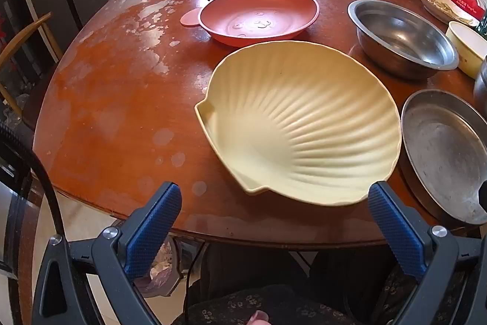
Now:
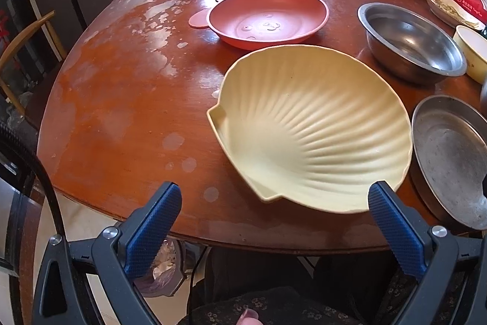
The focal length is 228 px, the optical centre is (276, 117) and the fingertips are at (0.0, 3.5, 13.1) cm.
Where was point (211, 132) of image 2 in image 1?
[199, 127]
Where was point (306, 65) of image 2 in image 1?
[296, 61]
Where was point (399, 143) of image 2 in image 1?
[388, 137]
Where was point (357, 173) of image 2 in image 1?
[346, 167]
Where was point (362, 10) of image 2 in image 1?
[352, 6]
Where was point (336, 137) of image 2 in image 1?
[324, 131]
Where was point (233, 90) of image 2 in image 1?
[222, 86]
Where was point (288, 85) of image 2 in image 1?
[277, 80]
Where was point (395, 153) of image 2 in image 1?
[385, 147]
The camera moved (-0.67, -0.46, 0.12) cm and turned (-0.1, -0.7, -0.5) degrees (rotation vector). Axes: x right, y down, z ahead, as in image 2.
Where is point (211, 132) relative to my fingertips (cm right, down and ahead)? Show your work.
In image 1: (199, 127)
Lens distortion: small
Corrected for the turn = (199, 127) rotated by (0.1, 0.7, 0.5) degrees = (202, 126)
Disparity in x = 202 - 211 = -9 px, too small to triangulate
Depth by eye ≈ 17.3 cm
Right of the camera ≈ -5.1 cm
Down from the camera ≈ 1.2 cm
Offset = (right, down, depth) - fingertips = (-5.1, 1.2, 17.3) - (0.0, 3.5, 13.1) = (-5.1, -2.3, 4.2) cm
Would the fingertips close on that exact spot? no
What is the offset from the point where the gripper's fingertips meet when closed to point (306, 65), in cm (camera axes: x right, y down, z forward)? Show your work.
In image 1: (296, 61)
Lens distortion: small
Corrected for the turn = (296, 61) rotated by (0.1, 0.7, 0.5) degrees = (299, 61)
Disparity in x = 299 - 306 = -7 px, too small to triangulate
Depth by eye ≈ 20.1 cm
Right of the camera = (x - centre x) × depth / focal length = (306 - 276) × 20.1 / 228 = 2.6 cm
Down from the camera = (y - centre y) × depth / focal length = (65 - 117) × 20.1 / 228 = -4.6 cm
Offset = (right, down, depth) - fingertips = (2.6, -4.6, 20.1) - (0.0, 3.5, 13.1) = (2.6, -8.1, 7.0) cm
Would the fingertips close on that exact spot? no
